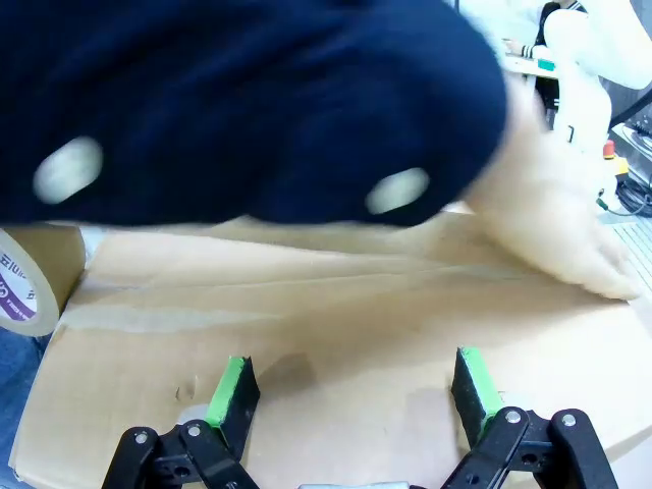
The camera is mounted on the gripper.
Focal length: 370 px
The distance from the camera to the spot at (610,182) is 608 millimetres.
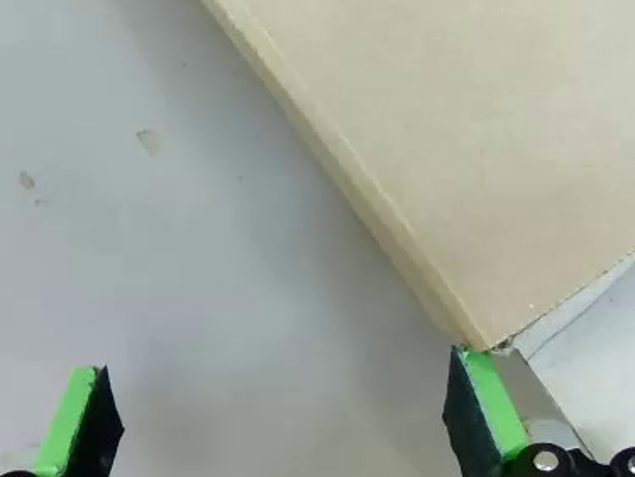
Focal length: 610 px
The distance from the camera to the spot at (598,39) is 122 millimetres.
